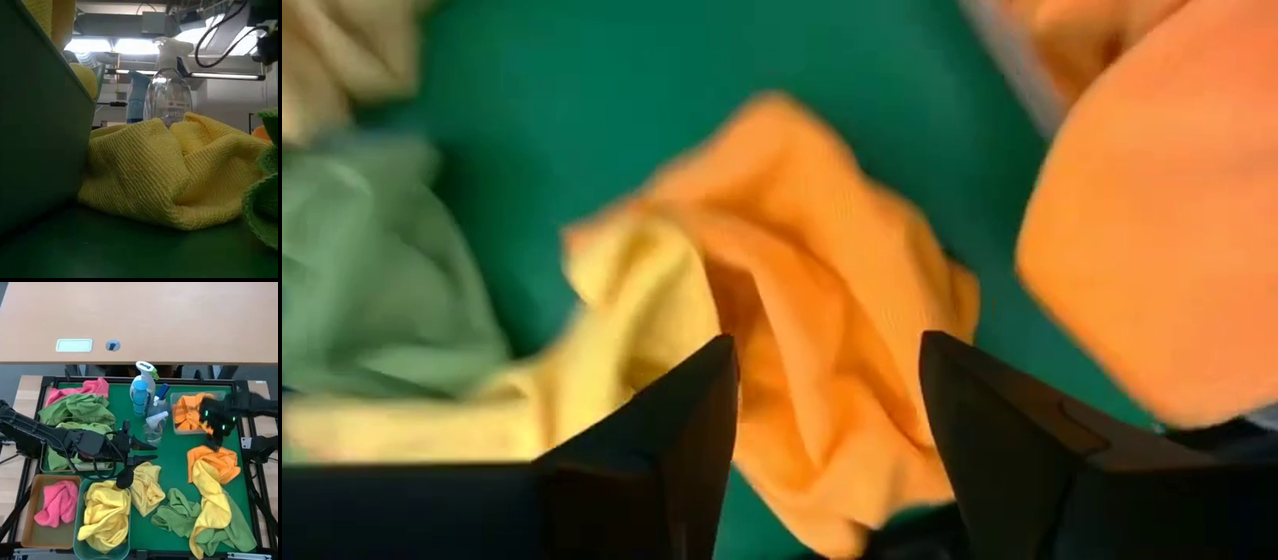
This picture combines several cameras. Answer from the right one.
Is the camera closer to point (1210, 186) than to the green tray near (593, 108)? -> yes
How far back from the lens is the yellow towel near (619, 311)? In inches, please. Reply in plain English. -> From where the picture was taken, the yellow towel near (619, 311) is about 8.2 in away.
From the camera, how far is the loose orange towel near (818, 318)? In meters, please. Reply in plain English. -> Seen from the camera, the loose orange towel near (818, 318) lies at a depth of 0.207 m.
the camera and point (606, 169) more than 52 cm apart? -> no
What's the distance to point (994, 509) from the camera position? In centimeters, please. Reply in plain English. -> From the viewpoint of this photo, point (994, 509) is 7.7 cm away.
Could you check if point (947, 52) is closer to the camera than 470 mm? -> yes
